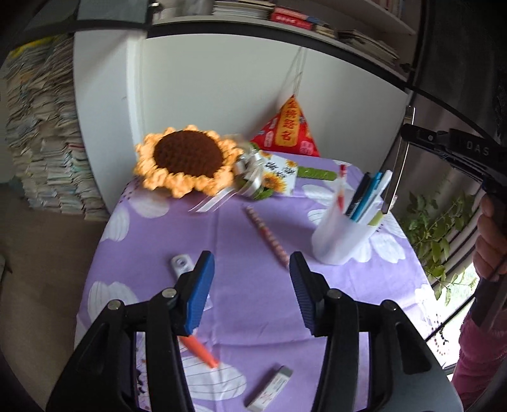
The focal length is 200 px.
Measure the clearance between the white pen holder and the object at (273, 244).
4.0 cm.

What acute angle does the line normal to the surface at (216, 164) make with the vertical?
54 deg.

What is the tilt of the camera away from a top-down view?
47 deg.

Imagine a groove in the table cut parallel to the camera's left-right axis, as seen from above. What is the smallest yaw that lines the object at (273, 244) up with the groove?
60 deg.

